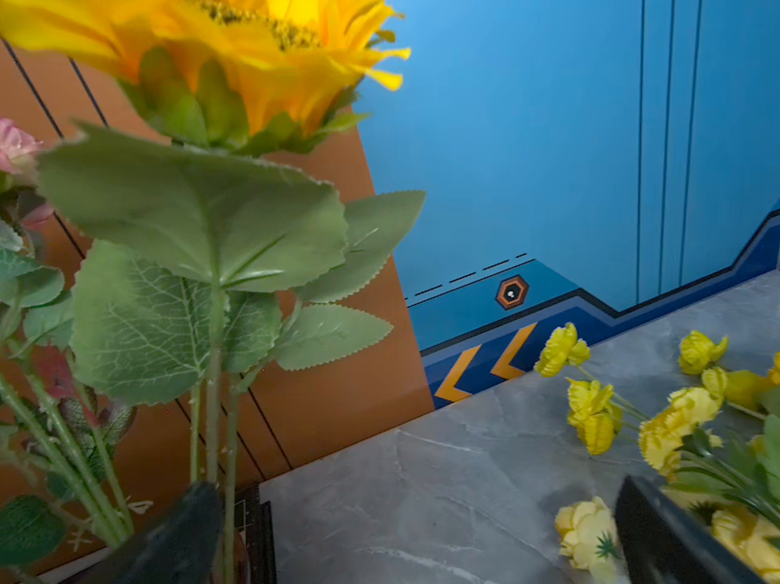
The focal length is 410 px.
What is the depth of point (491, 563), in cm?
37.2
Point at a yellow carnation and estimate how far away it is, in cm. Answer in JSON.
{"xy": [564, 350], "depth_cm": 43.0}
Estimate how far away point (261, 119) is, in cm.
9.3
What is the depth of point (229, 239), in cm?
11.9
